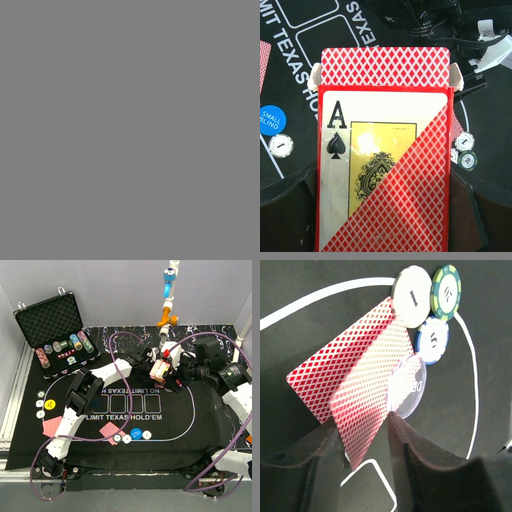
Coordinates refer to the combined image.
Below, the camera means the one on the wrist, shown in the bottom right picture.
How much farther forward along the tool axis is the green chip at pixel (446,291) than the fingertips, in inches?

approx. 3.3 in

is the green chip at pixel (446,291) left of the jaws
True or false?

false

Determine how far the end effector tips are from the red-backed card at pixel (364,391). In inches, please.

approx. 0.7 in

Should the jaws be shifted right to match up with the white chip at pixel (411,296)? True or false?

true

Are my finger tips less than 2 in off from the blue chip at pixel (432,338)? True or false?

false

What is the remaining forward travel for the fingers to reach the white chip at pixel (411,296), in inches?

approx. 2.5 in

